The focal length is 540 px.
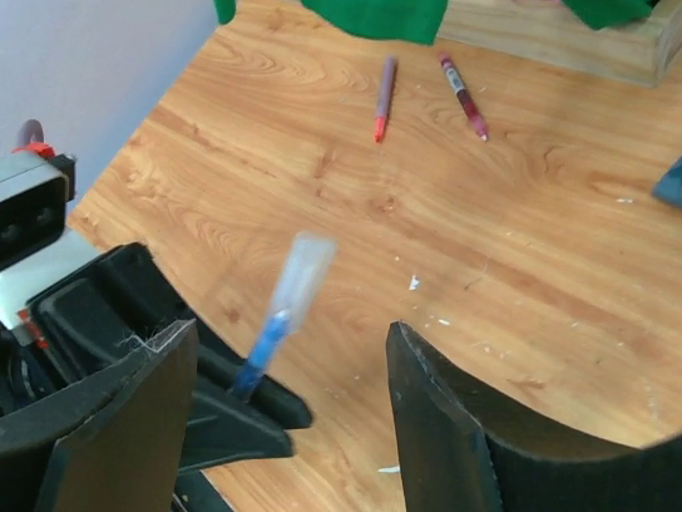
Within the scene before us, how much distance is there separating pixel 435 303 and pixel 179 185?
351 mm

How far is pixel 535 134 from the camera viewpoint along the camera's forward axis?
444 mm

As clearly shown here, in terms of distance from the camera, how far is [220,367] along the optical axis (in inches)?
9.44

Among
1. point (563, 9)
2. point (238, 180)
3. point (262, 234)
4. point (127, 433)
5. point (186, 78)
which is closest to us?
point (127, 433)

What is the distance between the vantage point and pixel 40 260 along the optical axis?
9.51 inches

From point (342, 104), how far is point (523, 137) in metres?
0.19

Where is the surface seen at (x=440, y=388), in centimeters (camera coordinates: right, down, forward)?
(1.8, 2.4, 9.7)

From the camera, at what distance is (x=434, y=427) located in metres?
0.09

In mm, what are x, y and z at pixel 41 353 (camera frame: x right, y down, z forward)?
(-133, 43, 231)

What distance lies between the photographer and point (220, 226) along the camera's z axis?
21.93 inches

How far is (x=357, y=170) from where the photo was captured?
50.9 centimetres

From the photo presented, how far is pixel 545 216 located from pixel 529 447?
1.211 feet

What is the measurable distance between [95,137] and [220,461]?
1.981 ft

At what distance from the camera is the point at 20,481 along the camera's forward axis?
0.06m

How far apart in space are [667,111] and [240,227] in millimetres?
376

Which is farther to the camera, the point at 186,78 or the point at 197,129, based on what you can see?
the point at 186,78

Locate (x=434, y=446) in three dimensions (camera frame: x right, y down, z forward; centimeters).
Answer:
(1.6, 3.2, 9.1)

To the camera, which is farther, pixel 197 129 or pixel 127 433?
pixel 197 129

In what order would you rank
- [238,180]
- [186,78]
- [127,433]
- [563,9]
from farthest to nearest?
[186,78] → [238,180] → [563,9] → [127,433]

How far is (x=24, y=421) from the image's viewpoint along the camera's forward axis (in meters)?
0.08

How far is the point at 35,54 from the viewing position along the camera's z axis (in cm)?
62.6

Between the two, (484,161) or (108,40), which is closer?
(484,161)

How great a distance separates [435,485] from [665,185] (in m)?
0.35
